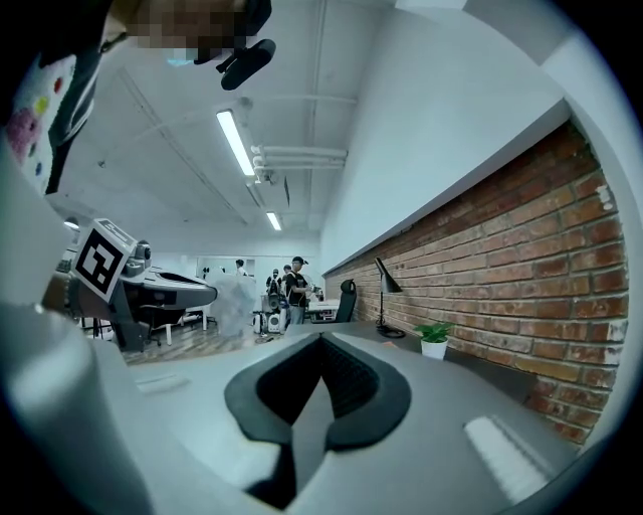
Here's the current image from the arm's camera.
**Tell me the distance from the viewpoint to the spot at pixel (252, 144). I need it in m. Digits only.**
2.053

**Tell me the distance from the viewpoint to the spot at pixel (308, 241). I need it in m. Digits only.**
5.537

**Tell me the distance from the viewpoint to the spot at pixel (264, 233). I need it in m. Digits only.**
5.395

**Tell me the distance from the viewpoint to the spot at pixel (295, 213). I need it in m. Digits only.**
4.573

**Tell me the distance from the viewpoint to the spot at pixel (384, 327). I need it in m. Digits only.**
0.973

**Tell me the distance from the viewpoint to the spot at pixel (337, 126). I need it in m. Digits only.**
1.745

